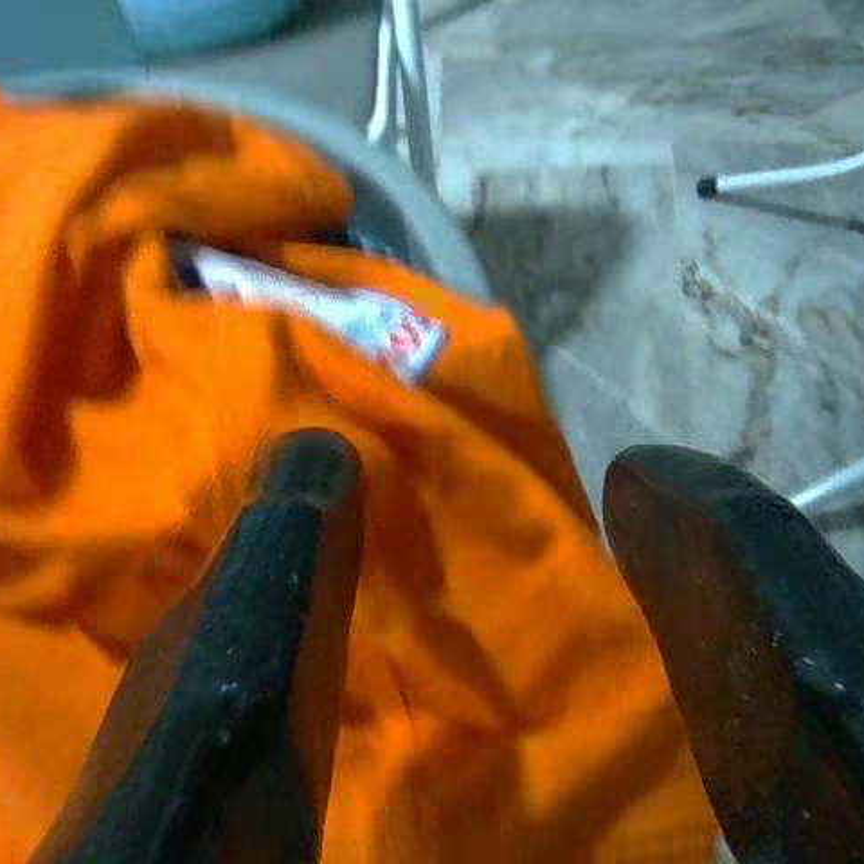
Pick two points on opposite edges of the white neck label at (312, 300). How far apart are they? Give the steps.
True size ≈ 5.4 cm
Opposite edges: (187, 245), (437, 355)
Size in pixels = √((437 - 187)² + (355 - 245)²) = 273 px
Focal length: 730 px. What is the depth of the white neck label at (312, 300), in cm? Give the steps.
Distance from the camera = focal length × true size / size in pixels = 730 × 5.4 / 273 = 14.4 cm
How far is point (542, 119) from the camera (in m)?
1.207
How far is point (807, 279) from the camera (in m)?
0.994
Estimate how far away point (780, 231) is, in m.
1.045
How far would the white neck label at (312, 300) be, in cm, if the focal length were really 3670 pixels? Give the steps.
Distance from the camera = focal length × true size / size in pixels = 3670 × 5.4 / 273 = 72.6 cm
